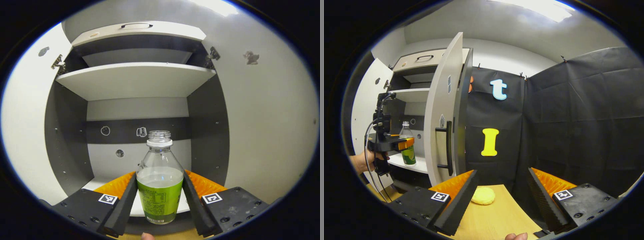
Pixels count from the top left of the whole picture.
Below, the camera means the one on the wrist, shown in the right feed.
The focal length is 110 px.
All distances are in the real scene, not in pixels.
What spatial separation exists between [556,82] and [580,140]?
65.8 centimetres

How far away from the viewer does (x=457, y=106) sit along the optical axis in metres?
0.457

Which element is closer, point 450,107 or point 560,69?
point 450,107

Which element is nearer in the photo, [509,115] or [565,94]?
[565,94]

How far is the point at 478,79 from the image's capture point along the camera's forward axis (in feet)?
3.990

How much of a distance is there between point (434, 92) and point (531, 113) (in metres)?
1.117

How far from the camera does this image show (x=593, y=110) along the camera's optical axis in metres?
0.441

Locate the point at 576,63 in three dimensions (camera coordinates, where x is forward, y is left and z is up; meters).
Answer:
(0.556, -0.790, 0.601)

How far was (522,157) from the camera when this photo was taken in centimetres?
111.9

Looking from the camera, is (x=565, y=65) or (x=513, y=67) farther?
(x=513, y=67)

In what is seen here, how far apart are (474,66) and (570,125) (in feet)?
4.374

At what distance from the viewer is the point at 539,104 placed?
3.308ft

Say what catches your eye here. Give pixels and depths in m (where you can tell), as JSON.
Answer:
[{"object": "tabletop", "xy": [500, 223]}, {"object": "yellow coaster", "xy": [483, 195], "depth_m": 0.552}]

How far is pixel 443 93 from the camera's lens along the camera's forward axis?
27.0cm

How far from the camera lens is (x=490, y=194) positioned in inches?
22.15

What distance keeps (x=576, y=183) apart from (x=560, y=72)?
1120mm

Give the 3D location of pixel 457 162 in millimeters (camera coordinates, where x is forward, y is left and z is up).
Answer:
(434, 123, -212)

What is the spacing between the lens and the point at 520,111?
127.2 cm
